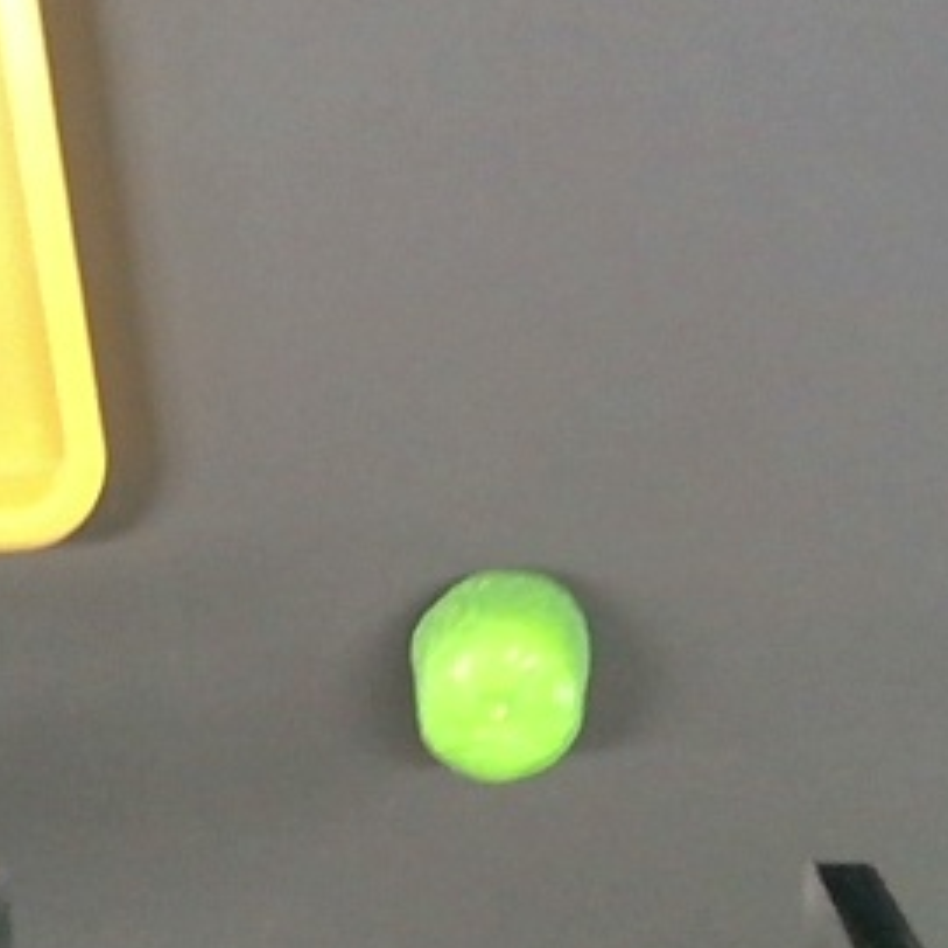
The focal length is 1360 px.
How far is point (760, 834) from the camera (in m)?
0.58
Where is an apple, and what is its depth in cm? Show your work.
Pixel: (498, 673)
Endpoints: (501, 571), (501, 781)
Span in pixels = 781 - 571 = 210 px
Physical span ≈ 8.1 cm
Depth = focal length · physical span / span in pixels = 1360 · 8.1 / 210 = 52.5 cm
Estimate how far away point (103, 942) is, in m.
0.60
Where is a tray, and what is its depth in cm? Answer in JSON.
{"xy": [68, 341], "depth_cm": 50.8}
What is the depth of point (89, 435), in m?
0.52
